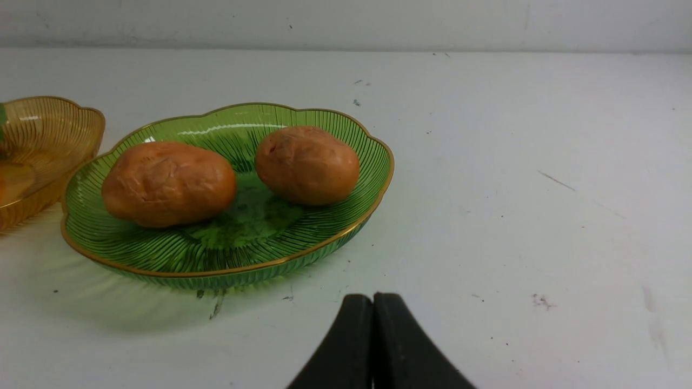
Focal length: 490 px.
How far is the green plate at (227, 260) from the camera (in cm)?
34.0
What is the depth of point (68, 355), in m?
0.294
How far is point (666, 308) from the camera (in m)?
0.311
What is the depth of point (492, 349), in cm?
28.9
